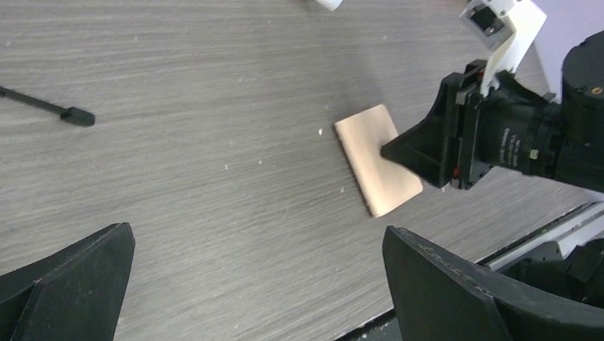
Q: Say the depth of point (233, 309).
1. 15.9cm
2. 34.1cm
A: 2
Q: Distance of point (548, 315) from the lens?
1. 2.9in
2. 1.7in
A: 1
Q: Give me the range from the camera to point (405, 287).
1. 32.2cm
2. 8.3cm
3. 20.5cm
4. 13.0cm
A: 4
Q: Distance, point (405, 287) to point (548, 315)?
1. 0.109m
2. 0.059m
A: 2
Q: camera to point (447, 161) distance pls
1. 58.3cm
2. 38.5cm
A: 2
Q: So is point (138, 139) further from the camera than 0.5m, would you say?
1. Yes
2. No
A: 2
